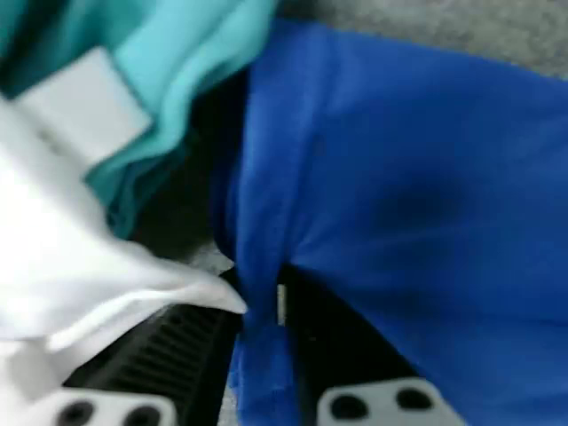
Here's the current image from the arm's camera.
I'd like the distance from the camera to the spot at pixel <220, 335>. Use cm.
9.9 cm.
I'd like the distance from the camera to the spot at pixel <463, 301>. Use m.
0.133 m.
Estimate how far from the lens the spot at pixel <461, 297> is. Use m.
0.132 m.
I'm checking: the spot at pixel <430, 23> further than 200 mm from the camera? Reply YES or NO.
NO.
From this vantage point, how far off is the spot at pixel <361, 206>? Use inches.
4.7 in.
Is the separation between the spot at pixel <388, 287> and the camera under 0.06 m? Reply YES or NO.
NO.
